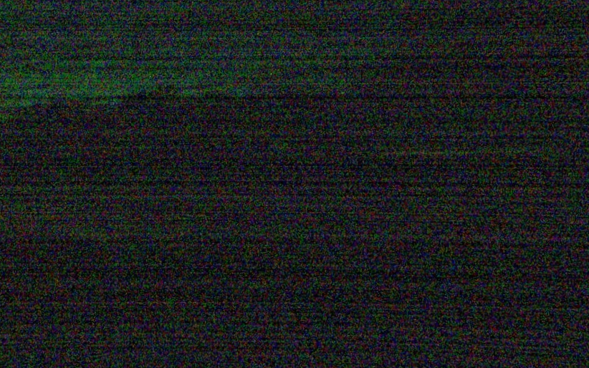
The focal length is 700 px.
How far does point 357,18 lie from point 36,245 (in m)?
12.4

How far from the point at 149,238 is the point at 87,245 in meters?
1.32

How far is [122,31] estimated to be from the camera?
72.1 ft

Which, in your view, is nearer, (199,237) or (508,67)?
(199,237)

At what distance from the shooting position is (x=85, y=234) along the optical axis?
21.9 ft

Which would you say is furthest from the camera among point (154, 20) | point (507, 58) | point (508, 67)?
point (507, 58)

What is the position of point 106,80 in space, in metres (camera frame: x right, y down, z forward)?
(-5.34, -2.80, 19.25)

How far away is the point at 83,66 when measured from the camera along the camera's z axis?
1994 cm

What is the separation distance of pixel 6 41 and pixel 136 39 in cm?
515

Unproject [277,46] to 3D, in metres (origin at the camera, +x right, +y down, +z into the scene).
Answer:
(-0.44, -3.19, 16.99)

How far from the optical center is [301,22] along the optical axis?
1576 centimetres

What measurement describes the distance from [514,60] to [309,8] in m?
27.3

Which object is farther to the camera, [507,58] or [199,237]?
[507,58]

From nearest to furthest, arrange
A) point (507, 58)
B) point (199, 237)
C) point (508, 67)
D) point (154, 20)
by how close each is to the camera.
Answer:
point (199, 237) < point (154, 20) < point (508, 67) < point (507, 58)

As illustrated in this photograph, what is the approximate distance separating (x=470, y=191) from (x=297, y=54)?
15.6 ft

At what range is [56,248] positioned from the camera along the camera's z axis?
339 inches

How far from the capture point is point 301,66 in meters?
15.6

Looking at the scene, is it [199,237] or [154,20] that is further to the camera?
[154,20]

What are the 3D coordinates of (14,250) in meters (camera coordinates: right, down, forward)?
(-3.53, 0.83, 8.54)

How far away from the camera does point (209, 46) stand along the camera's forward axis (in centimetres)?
2143

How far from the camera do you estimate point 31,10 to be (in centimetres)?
2473

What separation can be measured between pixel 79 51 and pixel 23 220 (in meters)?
14.1

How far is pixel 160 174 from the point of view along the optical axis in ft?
52.9
